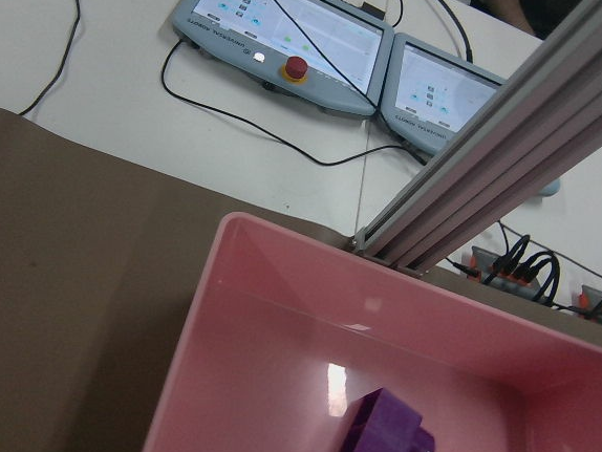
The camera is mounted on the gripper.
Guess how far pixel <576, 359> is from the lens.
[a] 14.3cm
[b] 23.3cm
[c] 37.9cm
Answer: [c]
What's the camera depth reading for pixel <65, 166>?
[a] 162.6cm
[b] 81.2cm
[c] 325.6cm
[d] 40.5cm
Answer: [d]
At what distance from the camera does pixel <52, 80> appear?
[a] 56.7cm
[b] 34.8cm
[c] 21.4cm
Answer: [a]
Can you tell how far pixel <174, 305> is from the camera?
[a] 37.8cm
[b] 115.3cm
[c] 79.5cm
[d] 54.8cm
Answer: [a]
